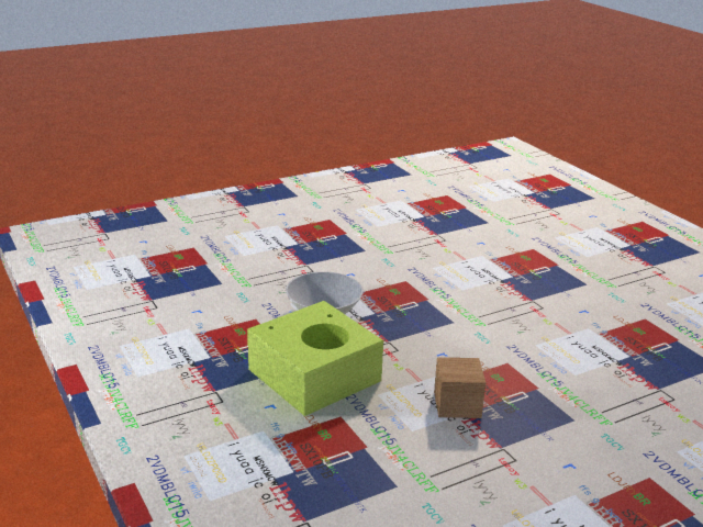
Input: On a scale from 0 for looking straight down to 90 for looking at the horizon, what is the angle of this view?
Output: 62°.
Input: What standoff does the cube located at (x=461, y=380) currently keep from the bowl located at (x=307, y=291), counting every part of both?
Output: 14 centimeters.
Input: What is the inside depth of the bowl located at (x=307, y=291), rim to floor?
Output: 3 centimeters.
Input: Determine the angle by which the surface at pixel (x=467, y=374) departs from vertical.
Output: 90°.
